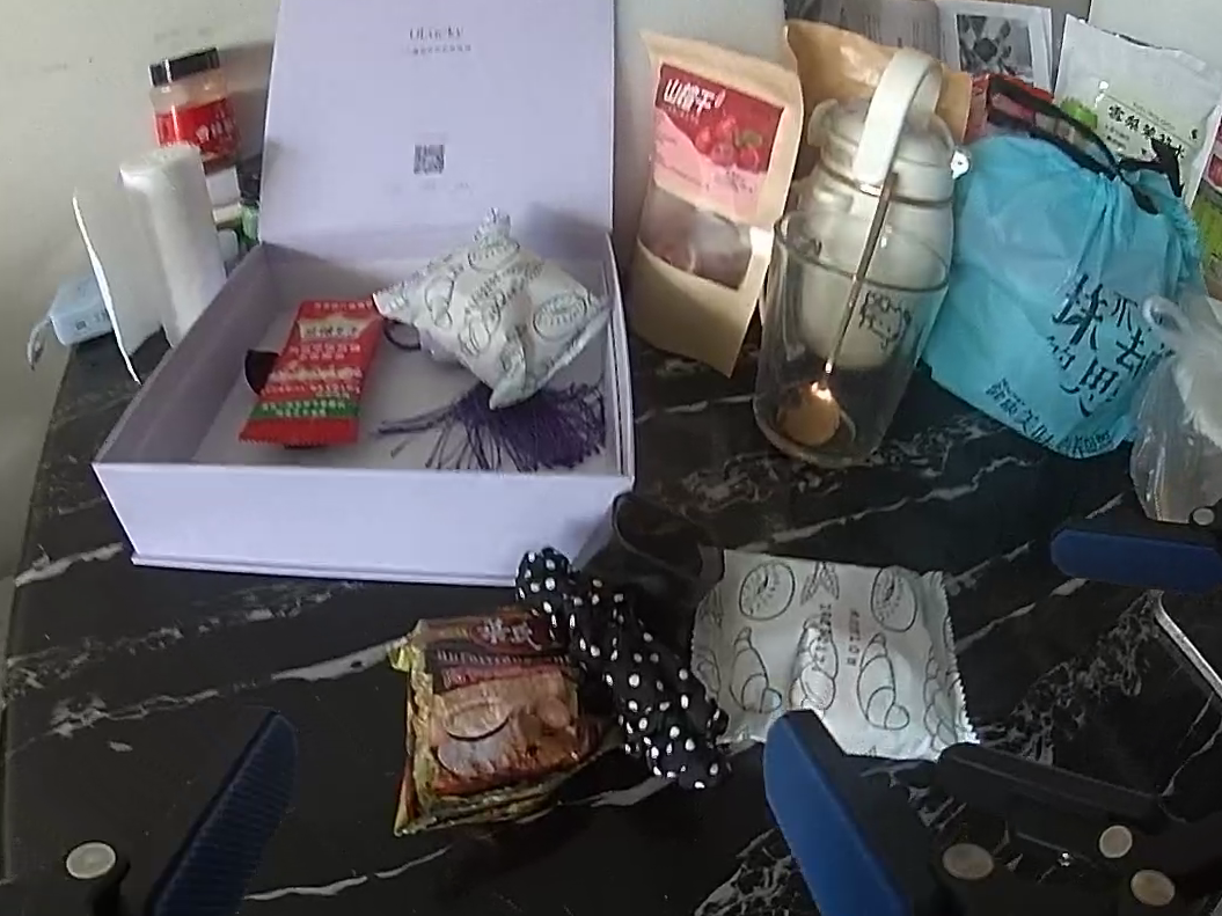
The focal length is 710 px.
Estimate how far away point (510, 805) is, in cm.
20.1
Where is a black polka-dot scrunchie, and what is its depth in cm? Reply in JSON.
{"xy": [635, 664], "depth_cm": 21.7}
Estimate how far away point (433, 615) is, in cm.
28.7
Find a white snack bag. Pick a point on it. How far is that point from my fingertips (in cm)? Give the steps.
Where the fingertips would meet: at (531, 698), depth ~ 13.1 cm
White snack bag: at (502, 310), depth ~ 34.2 cm
Forward = object depth - fingertip depth = 34.2 - 13.1 = 21.1 cm
Right of the fingertips ~ -1.5 cm
Down from the fingertips ~ -13.4 cm
Straight-line distance = sqrt(forward**2 + right**2 + down**2) = sqrt(21.1**2 + (-1.5)**2 + (-13.4)**2) = 25.0 cm
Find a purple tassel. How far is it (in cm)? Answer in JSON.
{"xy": [531, 438], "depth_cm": 35.2}
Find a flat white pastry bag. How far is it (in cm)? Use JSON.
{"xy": [832, 652], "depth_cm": 22.3}
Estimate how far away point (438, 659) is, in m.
0.225
